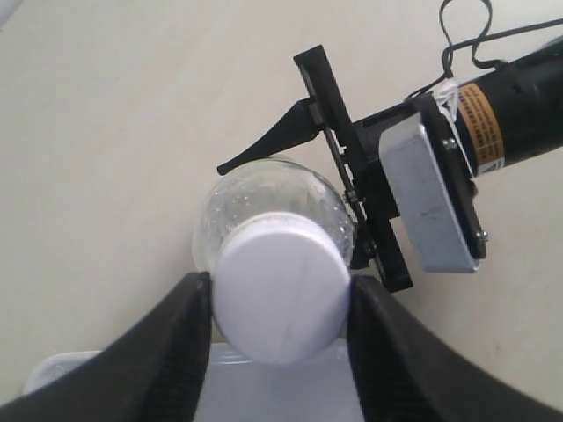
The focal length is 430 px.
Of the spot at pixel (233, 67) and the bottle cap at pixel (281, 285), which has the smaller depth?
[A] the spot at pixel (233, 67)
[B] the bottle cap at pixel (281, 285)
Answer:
B
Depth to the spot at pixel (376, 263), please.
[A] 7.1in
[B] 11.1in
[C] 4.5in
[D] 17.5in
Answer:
B
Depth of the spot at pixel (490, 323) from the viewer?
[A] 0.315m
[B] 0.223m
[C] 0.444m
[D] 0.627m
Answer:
A
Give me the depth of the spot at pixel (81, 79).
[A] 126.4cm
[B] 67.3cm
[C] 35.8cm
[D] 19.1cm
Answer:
C
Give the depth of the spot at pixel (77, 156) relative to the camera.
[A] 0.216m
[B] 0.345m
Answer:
B
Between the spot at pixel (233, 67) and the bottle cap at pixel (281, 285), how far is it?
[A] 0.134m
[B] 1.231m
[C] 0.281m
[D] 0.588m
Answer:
C
